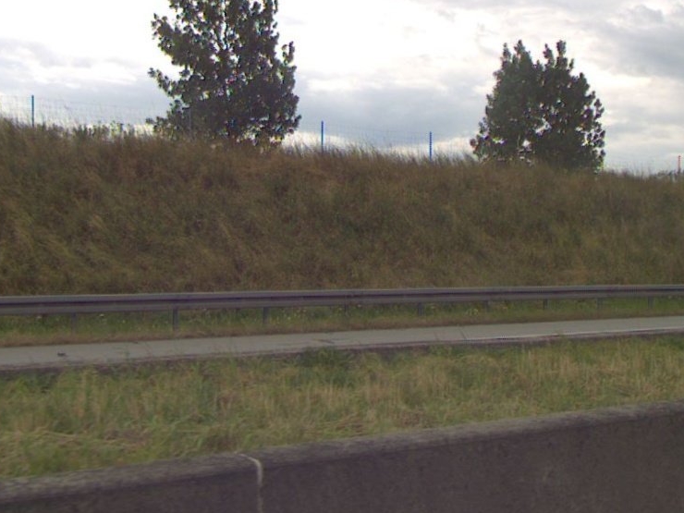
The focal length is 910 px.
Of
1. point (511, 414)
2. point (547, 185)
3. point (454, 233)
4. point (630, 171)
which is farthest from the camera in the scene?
point (630, 171)

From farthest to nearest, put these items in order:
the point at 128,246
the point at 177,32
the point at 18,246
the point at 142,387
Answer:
the point at 177,32 > the point at 128,246 > the point at 18,246 > the point at 142,387

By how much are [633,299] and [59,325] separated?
1511 cm

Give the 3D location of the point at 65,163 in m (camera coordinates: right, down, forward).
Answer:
(-7.47, -2.40, 23.82)

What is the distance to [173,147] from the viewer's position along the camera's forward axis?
2656 cm

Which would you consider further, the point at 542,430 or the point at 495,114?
the point at 495,114

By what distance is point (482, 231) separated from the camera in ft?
97.7

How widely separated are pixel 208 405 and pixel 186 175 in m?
22.2

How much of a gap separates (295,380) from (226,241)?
63.6 ft

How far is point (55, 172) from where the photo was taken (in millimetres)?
23075

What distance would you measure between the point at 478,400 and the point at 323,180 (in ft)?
83.5

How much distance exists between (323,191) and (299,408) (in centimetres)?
2303

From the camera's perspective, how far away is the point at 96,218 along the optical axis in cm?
2139

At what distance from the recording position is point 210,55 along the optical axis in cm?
3277

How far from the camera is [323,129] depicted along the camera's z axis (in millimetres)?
31077

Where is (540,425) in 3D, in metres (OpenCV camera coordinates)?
(0.64, 0.53, 3.11)

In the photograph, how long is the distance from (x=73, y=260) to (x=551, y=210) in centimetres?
1895

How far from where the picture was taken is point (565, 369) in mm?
4460

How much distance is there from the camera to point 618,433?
3379 millimetres

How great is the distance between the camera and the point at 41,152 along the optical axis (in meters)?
23.7

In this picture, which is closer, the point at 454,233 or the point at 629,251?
the point at 454,233

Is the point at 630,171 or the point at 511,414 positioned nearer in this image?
the point at 511,414

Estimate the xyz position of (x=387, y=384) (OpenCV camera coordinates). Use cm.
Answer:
(19, 53, 403)
